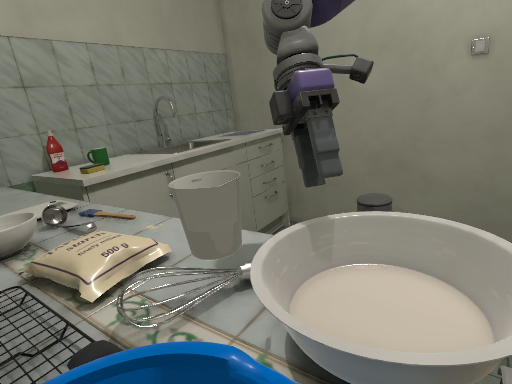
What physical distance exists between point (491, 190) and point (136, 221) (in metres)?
2.18

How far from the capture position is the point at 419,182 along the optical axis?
2185 mm

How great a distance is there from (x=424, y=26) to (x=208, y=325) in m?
2.26

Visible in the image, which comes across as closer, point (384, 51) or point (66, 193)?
point (66, 193)

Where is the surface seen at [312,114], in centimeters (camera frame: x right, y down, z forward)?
(6.9, -9.4, 36.7)

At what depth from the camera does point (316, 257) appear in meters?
0.37

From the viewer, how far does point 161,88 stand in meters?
2.31

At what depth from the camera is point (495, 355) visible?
16.6 centimetres

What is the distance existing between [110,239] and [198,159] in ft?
4.62

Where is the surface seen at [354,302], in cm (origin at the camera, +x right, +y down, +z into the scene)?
(10.1, 11.3, 30.9)

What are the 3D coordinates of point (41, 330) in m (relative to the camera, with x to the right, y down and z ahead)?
(-0.270, 0.174, 0.379)

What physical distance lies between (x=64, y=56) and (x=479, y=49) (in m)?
2.43

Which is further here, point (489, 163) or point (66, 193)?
point (489, 163)

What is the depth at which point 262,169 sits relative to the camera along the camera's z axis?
96.05 inches

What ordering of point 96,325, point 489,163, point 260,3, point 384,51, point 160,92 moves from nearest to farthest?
point 96,325
point 489,163
point 384,51
point 160,92
point 260,3

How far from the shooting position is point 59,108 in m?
1.76

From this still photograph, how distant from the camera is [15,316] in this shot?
416 millimetres

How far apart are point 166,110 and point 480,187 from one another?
2.29 metres

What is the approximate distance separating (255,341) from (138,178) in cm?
140.1

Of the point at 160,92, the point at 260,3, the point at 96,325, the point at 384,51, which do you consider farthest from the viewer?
the point at 260,3

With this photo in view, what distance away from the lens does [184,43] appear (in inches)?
96.70

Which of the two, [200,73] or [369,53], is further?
[200,73]

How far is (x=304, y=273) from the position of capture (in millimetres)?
357
